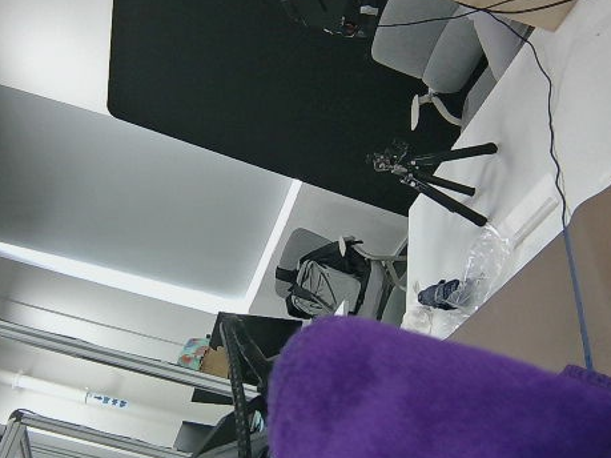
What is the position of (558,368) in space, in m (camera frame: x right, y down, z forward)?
(0.327, 0.180, 0.815)

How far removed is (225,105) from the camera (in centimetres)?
311.8

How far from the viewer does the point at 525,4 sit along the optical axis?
129.1 cm

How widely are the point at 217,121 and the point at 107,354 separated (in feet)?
6.556

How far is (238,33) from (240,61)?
5.68 inches

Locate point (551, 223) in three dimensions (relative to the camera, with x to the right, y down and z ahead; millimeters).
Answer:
(438, -10, 1126)

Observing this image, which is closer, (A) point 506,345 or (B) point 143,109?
(A) point 506,345

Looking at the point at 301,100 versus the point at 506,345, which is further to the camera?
the point at 301,100

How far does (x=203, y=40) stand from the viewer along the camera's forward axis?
286.4 cm

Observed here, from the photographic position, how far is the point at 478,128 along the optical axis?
1594mm

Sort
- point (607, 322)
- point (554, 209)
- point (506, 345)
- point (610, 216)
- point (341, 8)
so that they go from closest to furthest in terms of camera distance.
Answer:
point (607, 322) < point (610, 216) < point (506, 345) < point (554, 209) < point (341, 8)

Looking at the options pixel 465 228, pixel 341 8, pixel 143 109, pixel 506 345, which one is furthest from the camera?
pixel 143 109

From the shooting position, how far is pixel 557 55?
128.6 centimetres

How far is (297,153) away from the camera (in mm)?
3280

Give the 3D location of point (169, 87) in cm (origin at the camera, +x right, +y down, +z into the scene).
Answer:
(-68.6, -71.7, 308.4)

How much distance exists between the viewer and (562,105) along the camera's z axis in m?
1.210

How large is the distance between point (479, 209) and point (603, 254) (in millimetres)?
651

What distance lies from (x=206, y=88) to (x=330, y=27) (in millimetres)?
1781

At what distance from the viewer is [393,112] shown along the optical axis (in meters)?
3.007

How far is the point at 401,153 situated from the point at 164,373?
0.752 metres

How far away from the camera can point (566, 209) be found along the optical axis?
1.089m

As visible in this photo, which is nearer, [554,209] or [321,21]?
[554,209]

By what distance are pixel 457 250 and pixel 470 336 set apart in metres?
0.437
